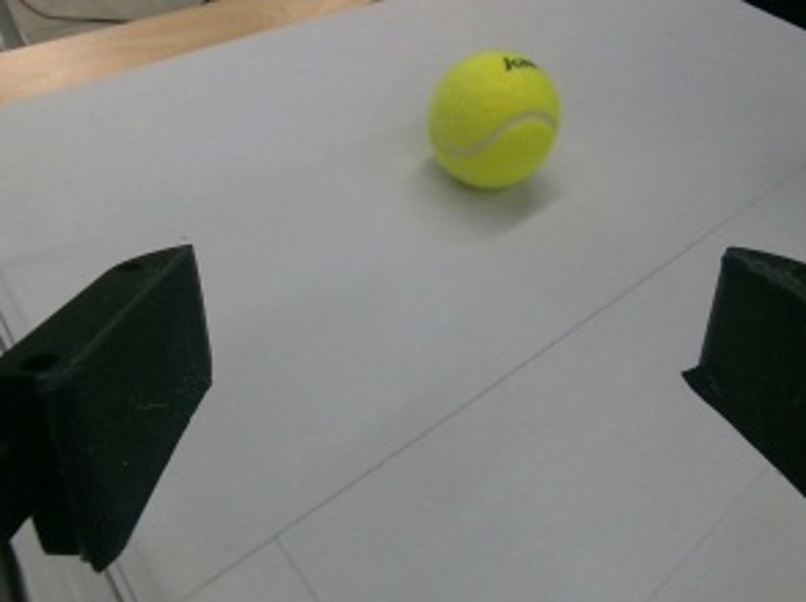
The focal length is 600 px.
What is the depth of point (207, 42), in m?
0.44
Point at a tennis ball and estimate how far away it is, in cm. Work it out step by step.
Position in the image: (493, 116)
Edge pixels: (493, 50), (493, 188)
Span in the image = 188 − 50 = 138 px
True span ≈ 6.3 cm
Distance = focal length × true span / span in the image = 600 × 6.3 / 138 = 27.4 cm
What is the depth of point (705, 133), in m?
0.38
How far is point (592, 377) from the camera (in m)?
0.25
